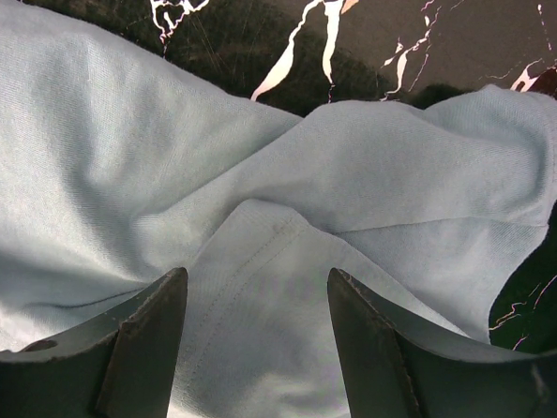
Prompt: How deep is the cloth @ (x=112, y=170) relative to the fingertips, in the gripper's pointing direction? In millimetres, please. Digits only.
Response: 27

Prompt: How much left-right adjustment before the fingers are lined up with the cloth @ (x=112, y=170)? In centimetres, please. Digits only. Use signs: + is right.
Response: -5.6

